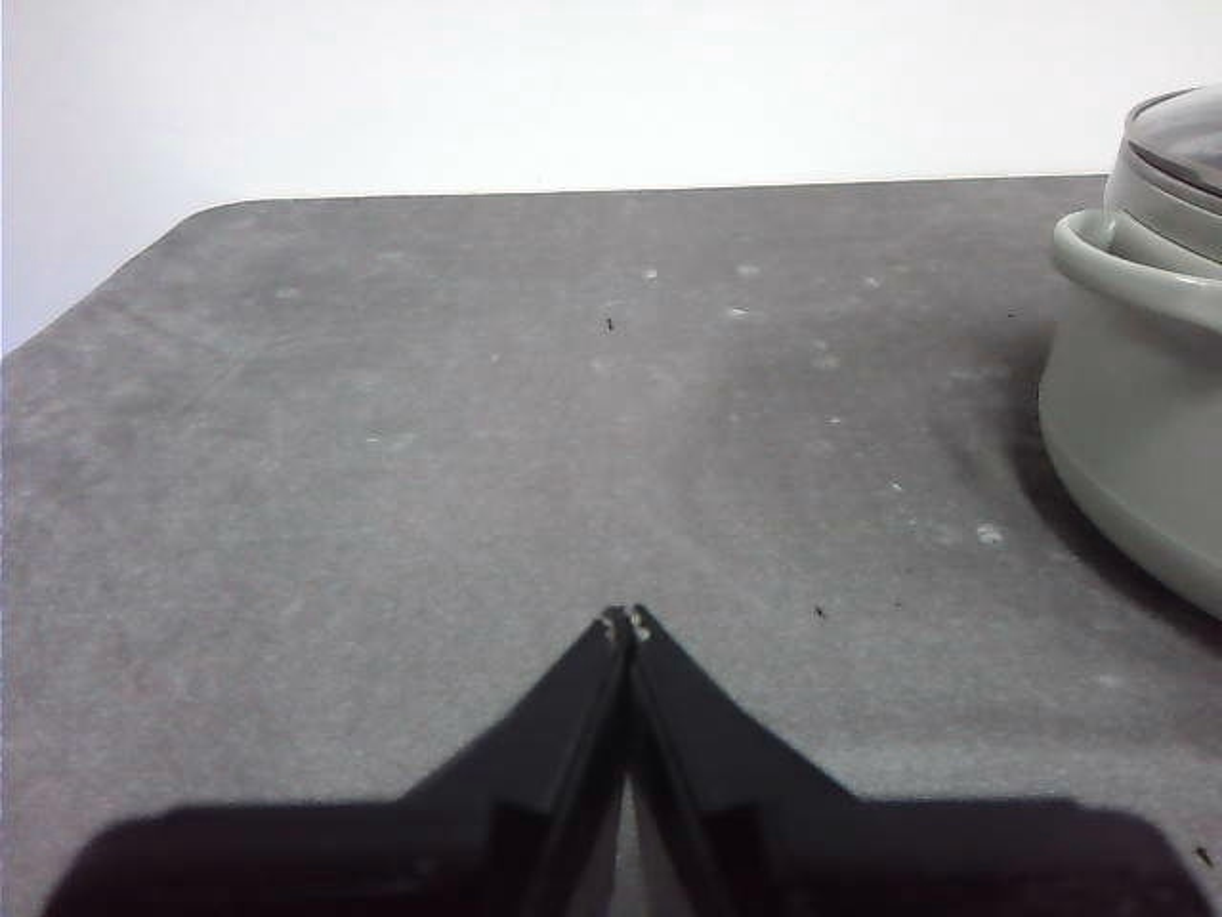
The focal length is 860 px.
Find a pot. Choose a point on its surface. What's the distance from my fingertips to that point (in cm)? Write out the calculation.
Where the fingertips would meet: pixel (624, 634), depth ≈ 13.3 cm
Pot: pixel (1146, 440), depth ≈ 28.8 cm
Forward = object depth − fingertip depth = 28.8 − 13.3 = 15.5 cm
Right of the fingertips ≈ 17.2 cm
Down from the fingertips ≈ -3.3 cm
Straight-line distance = √(forward² + right² + down²) = √(15.5² + 17.2² + (-3.3)²) = 23.4 cm
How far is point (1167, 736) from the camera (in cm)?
26.5
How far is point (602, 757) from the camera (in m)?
0.102
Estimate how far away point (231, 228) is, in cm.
68.7
